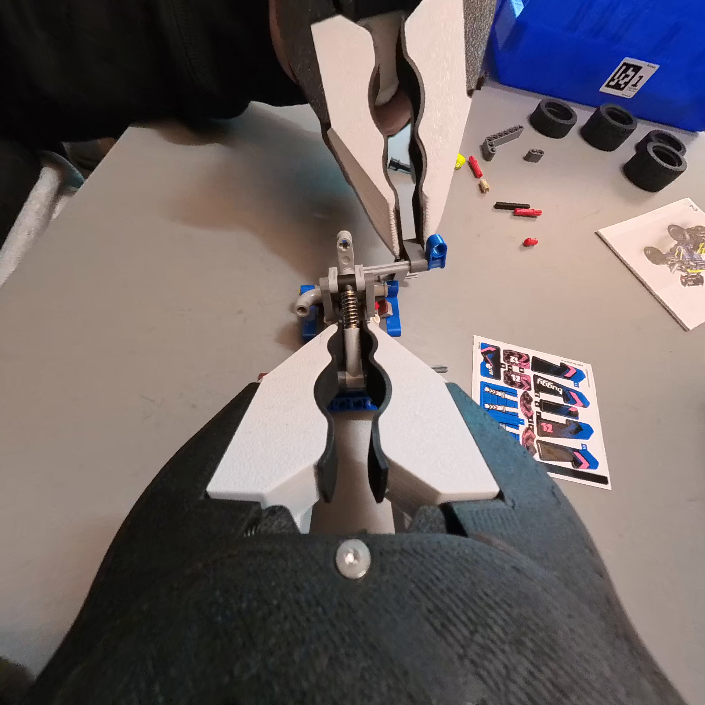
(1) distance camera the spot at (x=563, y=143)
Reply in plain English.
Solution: The spot at (x=563, y=143) appears at a camera distance of 30.7 cm.
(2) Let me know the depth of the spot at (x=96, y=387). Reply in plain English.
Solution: The photo places the spot at (x=96, y=387) at a depth of 15.0 cm.
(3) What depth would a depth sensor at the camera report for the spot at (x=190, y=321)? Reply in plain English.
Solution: Along the camera's viewing axis, the spot at (x=190, y=321) is 17.1 cm out.
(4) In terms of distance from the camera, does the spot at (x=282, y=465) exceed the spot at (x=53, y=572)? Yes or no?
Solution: No
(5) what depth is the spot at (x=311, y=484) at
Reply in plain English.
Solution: Relative to the camera, the spot at (x=311, y=484) sits at a depth of 7.0 cm.
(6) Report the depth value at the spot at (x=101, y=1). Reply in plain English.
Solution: Relative to the camera, the spot at (x=101, y=1) sits at a depth of 17.7 cm.
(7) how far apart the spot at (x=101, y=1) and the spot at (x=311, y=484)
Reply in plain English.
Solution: The 3D distance between the spot at (x=101, y=1) and the spot at (x=311, y=484) comes to 29.8 cm.
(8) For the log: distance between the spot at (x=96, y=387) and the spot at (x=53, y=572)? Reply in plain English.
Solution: In the real scene, the spot at (x=96, y=387) and the spot at (x=53, y=572) are separated by 7.8 cm, point to point.
